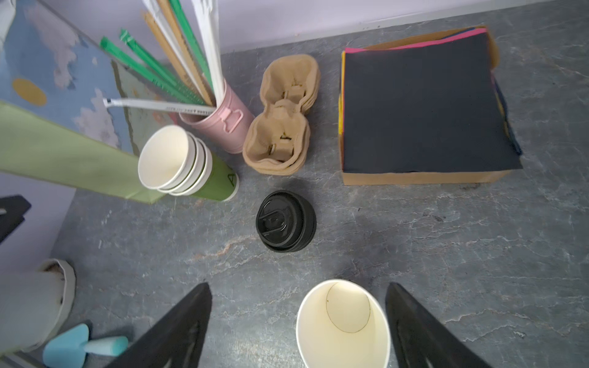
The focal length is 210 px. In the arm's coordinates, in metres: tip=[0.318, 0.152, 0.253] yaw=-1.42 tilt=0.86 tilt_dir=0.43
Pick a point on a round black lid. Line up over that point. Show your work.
Round black lid: pixel (279, 219)
Spot straight below the gripper: (345, 269)
Gap right in the image ≈ -0.088 m
Gap up in the image ≈ 0.067 m
Image right, in the arm's axes = (cos(yaw), sin(yaw)) = (cos(-1.42), sin(-1.42)) = (0.150, -0.989)
Image up, in the arm's axes = (-sin(yaw), cos(yaw)) = (0.989, 0.150)
Move = gap right * image right + gap up * image up = -0.088 * (0.150, -0.989) + 0.067 * (0.989, 0.150) = (0.053, 0.097) m
Target = tip + move = (0.318, 0.152) + (0.053, 0.097) = (0.371, 0.249) m
Length of the move = sqrt(0.053^2 + 0.097^2) = 0.111 m
Lined up to begin with (within 0.02 m)? 0.111 >= 0.02, so no
